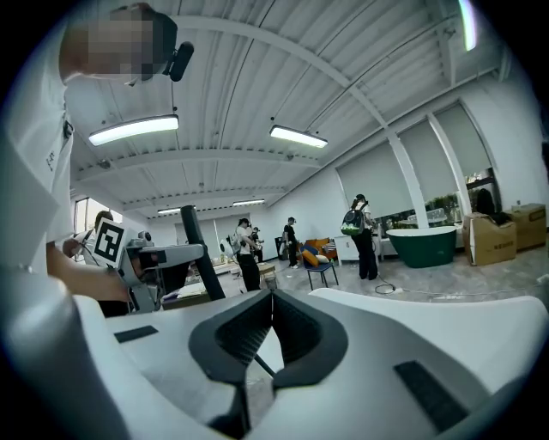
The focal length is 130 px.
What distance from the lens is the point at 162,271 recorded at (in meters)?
0.18

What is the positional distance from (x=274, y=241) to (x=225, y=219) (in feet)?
6.31

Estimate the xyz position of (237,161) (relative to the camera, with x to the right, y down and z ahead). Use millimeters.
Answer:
(-773, -1296, 2464)

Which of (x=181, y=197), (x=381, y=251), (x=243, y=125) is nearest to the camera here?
(x=243, y=125)

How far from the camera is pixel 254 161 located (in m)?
2.66

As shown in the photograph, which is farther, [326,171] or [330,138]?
[326,171]

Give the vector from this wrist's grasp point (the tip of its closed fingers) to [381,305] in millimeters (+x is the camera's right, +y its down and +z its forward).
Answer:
(619, 413, 443)

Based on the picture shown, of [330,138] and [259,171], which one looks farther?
[259,171]

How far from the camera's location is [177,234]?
3.68 metres

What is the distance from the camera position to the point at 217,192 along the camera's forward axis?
11.479 feet

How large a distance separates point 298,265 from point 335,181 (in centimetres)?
255.6

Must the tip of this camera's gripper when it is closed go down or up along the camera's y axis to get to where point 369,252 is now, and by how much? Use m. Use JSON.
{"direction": "down", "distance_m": 0.376}

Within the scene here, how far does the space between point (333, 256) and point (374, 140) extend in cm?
286.5

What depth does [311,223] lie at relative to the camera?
4.07 meters

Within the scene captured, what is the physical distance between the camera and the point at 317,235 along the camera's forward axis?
3.95 meters

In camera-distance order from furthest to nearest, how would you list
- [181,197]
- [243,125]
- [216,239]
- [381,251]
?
1. [216,239]
2. [181,197]
3. [381,251]
4. [243,125]

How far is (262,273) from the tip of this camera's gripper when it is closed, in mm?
2660

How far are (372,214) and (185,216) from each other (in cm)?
333.3

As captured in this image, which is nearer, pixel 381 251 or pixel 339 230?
pixel 381 251

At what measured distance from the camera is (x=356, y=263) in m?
2.61

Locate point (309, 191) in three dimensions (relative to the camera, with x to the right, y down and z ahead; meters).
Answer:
(1.079, -1.037, 3.942)

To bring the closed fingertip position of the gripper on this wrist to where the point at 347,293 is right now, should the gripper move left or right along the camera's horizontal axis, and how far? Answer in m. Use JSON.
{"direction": "right", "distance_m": 0.523}

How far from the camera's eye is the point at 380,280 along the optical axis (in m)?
1.59

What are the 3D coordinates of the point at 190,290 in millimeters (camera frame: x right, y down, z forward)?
(-804, 623, 1030)

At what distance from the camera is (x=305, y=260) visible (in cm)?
215.8

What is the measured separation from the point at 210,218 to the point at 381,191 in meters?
4.93

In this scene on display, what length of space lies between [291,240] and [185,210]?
11.778 ft
